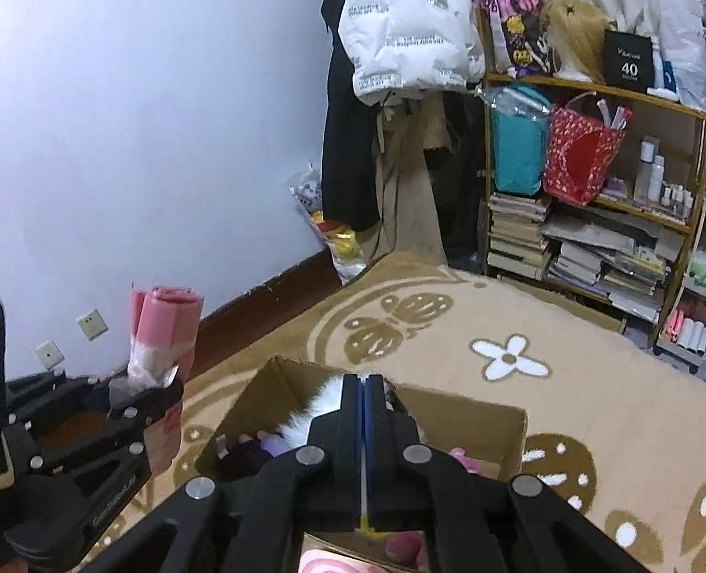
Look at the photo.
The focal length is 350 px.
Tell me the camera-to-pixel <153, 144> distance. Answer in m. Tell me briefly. 0.885 m from the camera.
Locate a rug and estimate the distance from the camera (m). <618, 401>, 0.327 m
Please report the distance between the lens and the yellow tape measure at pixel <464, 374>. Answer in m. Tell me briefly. This photo doesn't show any yellow tape measure.
